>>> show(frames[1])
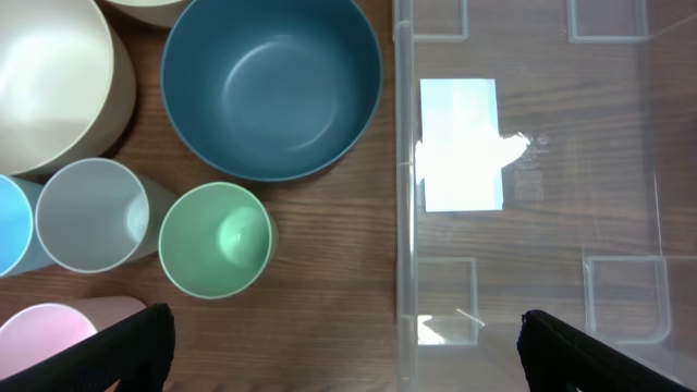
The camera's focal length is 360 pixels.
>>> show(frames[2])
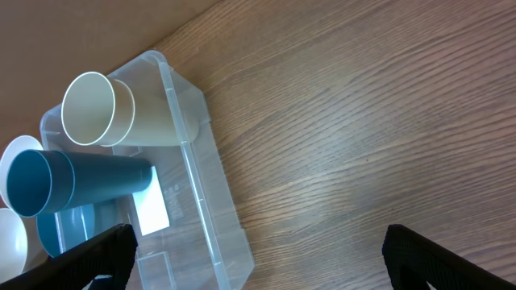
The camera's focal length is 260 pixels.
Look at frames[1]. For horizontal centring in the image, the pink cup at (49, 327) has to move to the right.
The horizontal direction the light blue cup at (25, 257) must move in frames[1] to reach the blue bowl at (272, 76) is right.
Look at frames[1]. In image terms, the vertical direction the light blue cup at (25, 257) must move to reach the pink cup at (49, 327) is down.
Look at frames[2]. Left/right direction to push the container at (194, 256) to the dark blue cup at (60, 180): left.
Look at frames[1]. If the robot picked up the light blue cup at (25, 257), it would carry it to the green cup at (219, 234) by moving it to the right in the frame.
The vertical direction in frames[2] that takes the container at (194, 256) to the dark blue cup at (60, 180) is up.
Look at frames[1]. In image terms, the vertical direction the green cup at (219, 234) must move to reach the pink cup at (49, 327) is down.
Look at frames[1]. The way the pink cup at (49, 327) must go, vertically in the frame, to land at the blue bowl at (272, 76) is up.
